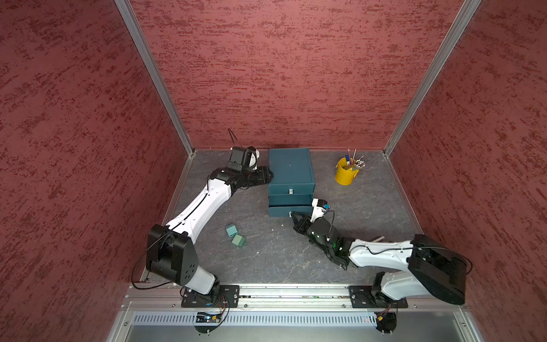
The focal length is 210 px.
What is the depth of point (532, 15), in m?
0.558
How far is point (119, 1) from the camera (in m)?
0.698
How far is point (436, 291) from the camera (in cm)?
44.9
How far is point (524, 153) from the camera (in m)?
0.569
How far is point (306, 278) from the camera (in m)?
0.801
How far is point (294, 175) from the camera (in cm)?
83.4
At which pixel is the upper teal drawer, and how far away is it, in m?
(279, 189), 0.828 m
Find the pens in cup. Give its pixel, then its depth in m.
(355, 164), 0.949 m
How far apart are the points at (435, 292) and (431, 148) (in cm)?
67.7
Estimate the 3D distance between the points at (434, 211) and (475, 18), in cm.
72.9
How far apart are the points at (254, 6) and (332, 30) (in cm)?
29.6
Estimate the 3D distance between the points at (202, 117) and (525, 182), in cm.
125.0
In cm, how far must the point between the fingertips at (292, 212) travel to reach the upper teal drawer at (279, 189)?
10.7
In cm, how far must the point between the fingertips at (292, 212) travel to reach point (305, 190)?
10.5
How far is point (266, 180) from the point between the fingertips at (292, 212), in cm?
18.1
